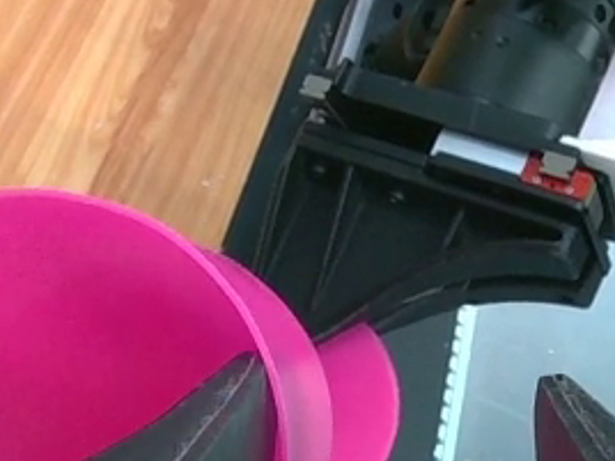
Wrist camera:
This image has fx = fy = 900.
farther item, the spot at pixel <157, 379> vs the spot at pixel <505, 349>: the spot at pixel <505, 349>
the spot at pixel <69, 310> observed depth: 168 mm
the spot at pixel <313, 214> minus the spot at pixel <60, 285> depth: 126 mm
